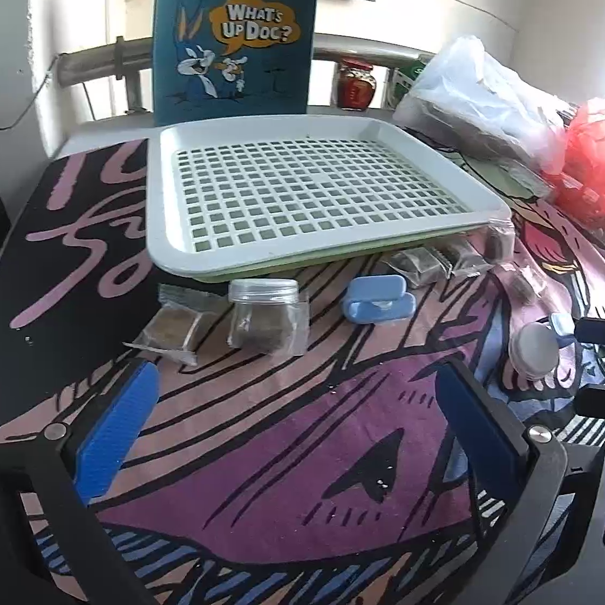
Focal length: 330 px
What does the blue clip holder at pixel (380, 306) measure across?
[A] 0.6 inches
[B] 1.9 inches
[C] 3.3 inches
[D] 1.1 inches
D

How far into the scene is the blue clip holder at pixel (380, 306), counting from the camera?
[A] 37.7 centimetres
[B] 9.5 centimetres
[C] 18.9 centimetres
C

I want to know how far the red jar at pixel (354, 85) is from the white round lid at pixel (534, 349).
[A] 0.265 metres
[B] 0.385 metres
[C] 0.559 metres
C

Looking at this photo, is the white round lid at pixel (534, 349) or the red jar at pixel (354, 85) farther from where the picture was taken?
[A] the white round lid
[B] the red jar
B

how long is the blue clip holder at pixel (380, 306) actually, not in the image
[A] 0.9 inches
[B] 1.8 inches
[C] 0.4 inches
B

